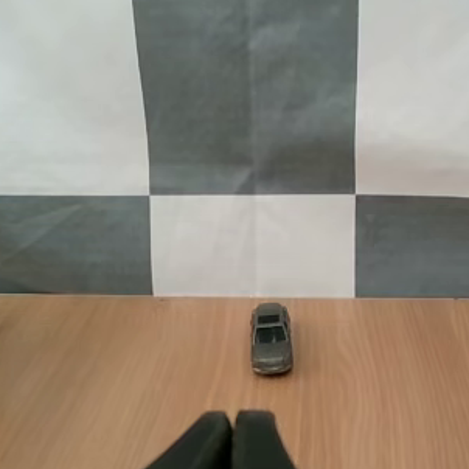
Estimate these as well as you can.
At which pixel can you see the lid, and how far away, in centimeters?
I can't tell, because I don't see any lid.
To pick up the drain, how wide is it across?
I don't see a drain.
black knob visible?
No
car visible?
Yes
